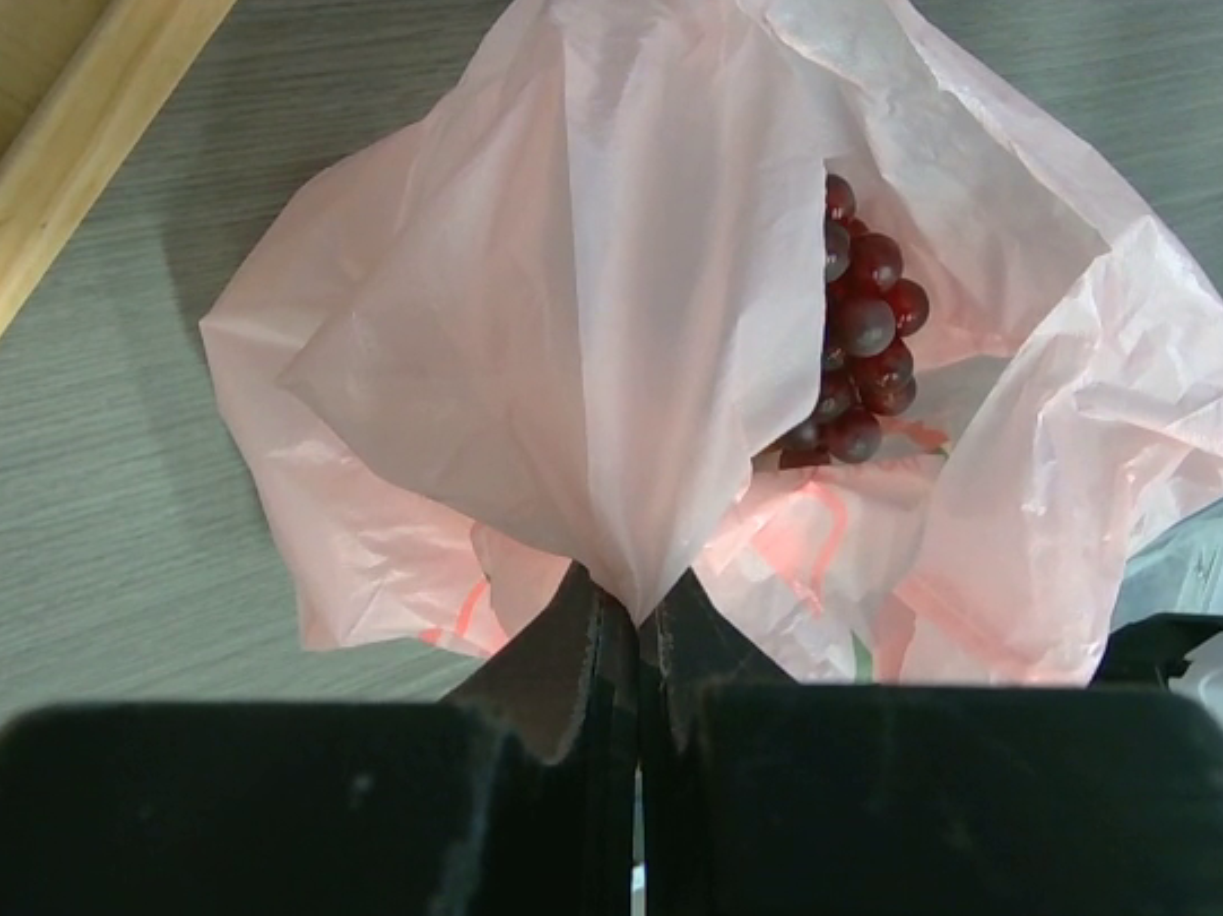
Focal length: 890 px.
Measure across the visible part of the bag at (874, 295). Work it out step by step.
Physical size ≈ 29.7 cm
Edge pixels: (232, 283), (1222, 303)
Size in pixels = √((1222 - 232)² + (303 - 283)²) = 990 px
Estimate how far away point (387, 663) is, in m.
0.35
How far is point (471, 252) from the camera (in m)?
0.15
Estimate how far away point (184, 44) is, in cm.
19.1
